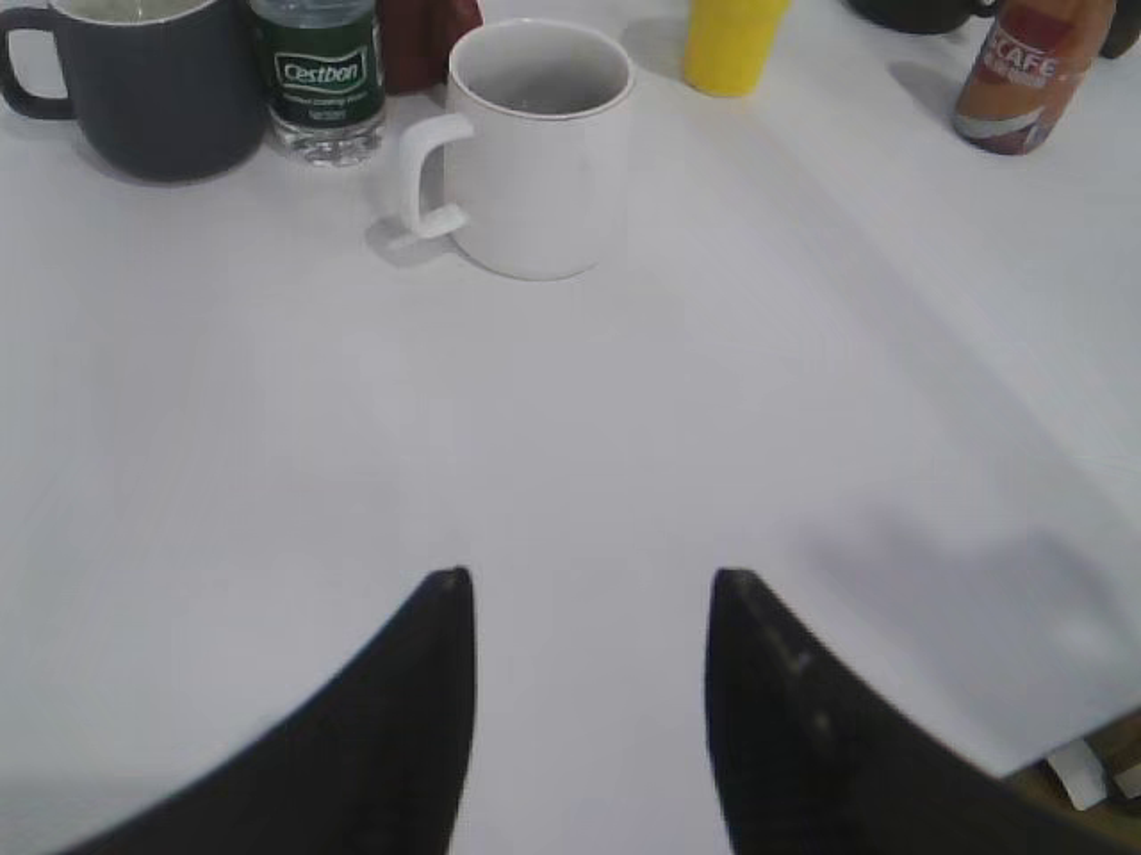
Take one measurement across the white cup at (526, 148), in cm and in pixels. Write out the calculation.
Real size ≈ 9.7 cm
Edge pixels: (402, 140), (626, 155)
Size in pixels = √((626 - 402)² + (155 - 140)²) = 225 px
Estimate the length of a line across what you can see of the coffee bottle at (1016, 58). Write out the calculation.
Real size ≈ 5.4 cm
Edge pixels: (984, 43), (1075, 87)
Size in pixels = √((1075 - 984)² + (87 - 43)²) = 101 px
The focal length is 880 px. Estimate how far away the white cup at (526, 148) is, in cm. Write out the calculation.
Depth = focal length · real size / size in pixels = 880 · 9.7 / 225 = 37.9 cm
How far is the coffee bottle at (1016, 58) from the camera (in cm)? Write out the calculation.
Depth = focal length · real size / size in pixels = 880 · 5.4 / 101 = 47.0 cm
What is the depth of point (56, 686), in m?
0.278
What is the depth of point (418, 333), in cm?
38.7
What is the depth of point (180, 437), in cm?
34.2
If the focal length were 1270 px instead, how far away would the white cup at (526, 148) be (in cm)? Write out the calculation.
Depth = focal length · real size / size in pixels = 1270 · 9.7 / 225 = 54.8 cm
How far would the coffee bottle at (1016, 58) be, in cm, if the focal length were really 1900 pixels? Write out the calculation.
Depth = focal length · real size / size in pixels = 1900 · 5.4 / 101 = 101.6 cm
